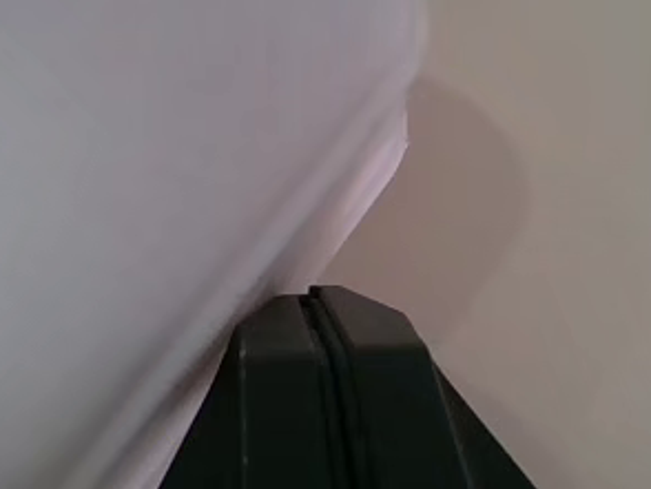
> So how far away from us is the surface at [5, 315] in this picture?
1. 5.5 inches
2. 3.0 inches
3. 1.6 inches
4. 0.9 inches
2
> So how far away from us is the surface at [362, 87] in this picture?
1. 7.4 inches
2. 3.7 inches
2
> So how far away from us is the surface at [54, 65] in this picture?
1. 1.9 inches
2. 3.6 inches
2
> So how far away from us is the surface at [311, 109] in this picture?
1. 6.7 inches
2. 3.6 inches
2
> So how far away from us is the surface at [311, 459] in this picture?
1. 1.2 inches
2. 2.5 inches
2
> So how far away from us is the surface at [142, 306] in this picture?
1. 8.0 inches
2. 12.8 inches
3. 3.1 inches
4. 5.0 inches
3
